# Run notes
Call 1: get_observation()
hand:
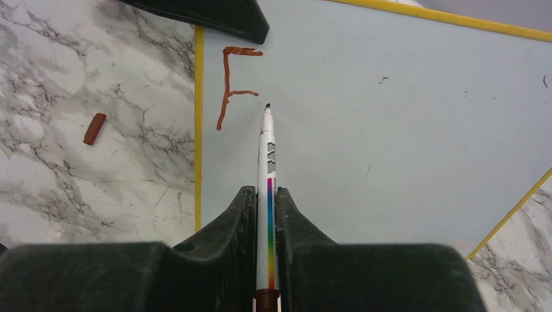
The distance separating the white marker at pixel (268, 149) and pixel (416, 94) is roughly 13.7 cm.
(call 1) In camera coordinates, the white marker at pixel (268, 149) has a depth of 16.3 cm.
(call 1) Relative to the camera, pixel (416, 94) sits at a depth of 22.2 cm.
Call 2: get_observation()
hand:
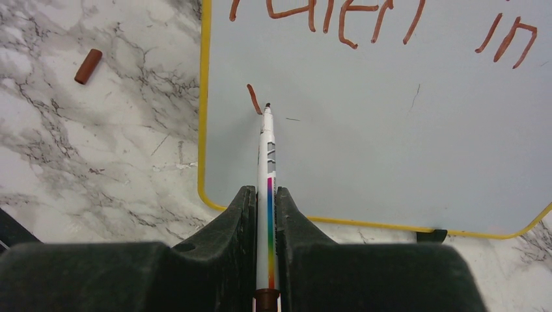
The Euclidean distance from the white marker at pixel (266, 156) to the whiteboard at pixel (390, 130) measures 12.0 cm.
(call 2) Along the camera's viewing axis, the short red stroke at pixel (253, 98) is 20.8 cm out.
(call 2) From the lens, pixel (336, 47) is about 18.8 cm away.
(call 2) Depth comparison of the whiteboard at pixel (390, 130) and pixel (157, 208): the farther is pixel (157, 208).
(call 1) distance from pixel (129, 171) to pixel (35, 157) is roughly 10.8 cm
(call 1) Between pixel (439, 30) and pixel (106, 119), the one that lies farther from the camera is pixel (106, 119).
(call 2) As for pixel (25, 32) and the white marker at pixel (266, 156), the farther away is pixel (25, 32).
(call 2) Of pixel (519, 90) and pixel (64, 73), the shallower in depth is pixel (519, 90).
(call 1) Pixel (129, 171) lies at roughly 35.2 cm from the camera.
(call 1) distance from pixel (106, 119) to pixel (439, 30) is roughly 37.8 cm
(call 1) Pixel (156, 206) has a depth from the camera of 34.6 cm.
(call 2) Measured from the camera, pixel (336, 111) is 21.5 cm away.
